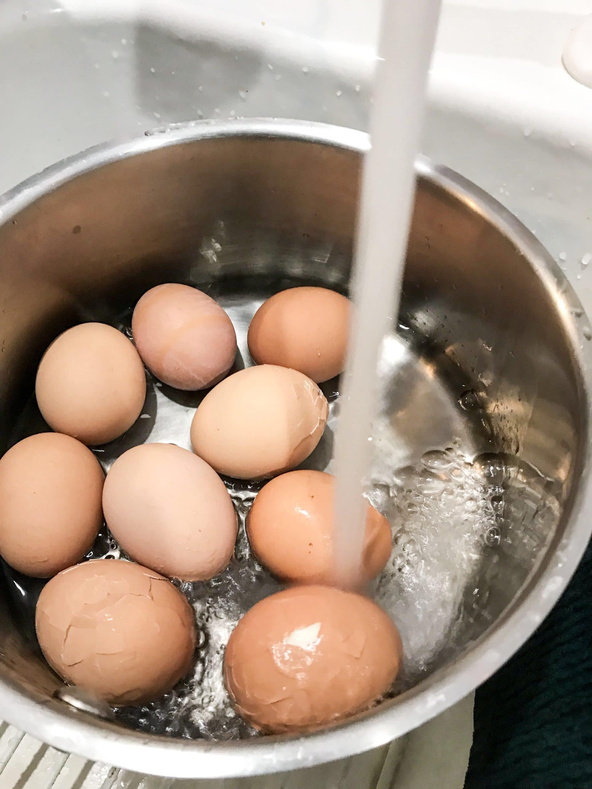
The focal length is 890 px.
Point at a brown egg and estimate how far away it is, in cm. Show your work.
Location: (309, 659)
Opposite edges: (226, 682), (398, 632)
Span in the image = √((398 - 226)² + (682 - 632)²) = 179 px
Actual span ≈ 5.5 cm
Distance = focal length × actual span / span in the image = 890 × 5.5 / 179 = 27.3 cm
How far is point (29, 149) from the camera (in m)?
0.39
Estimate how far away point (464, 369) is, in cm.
37.3
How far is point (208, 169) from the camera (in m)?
0.34
